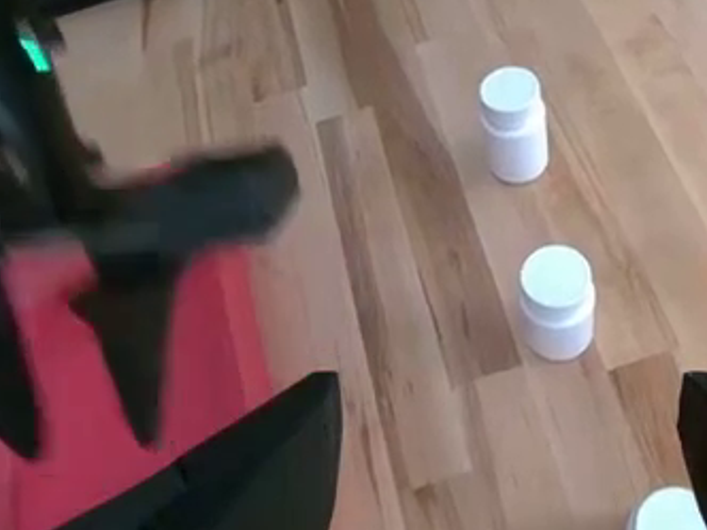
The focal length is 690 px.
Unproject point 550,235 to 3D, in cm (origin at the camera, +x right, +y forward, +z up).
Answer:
(12.5, 42.7, 1.9)

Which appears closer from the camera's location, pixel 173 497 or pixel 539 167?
pixel 173 497

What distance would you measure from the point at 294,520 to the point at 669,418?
1.070 feet

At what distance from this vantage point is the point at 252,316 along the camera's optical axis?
1.475 feet

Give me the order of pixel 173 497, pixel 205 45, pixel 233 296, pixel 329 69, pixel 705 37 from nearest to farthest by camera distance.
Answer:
pixel 173 497 → pixel 233 296 → pixel 705 37 → pixel 329 69 → pixel 205 45

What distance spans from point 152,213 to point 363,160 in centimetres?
30.3

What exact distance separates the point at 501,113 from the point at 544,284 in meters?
0.12

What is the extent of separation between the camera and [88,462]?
440mm

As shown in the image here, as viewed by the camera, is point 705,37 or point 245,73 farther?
point 245,73

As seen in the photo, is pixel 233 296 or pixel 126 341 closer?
pixel 126 341

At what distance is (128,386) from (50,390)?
10.18 inches

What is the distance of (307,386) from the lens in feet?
0.33

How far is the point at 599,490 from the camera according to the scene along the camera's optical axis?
1.134 ft

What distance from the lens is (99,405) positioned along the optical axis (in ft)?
1.50

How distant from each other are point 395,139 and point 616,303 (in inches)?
7.83

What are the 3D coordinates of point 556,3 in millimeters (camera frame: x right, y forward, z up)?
(158, 522, 203)

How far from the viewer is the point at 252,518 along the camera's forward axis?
7.1 cm

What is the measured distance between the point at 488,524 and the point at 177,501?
1.051ft

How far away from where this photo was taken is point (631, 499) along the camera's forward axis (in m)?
0.34

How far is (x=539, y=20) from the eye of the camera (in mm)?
518

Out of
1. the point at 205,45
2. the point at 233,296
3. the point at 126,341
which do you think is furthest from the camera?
the point at 205,45

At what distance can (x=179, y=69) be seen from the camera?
1.958 ft

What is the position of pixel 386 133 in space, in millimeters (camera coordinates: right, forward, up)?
(26, 505, 95)
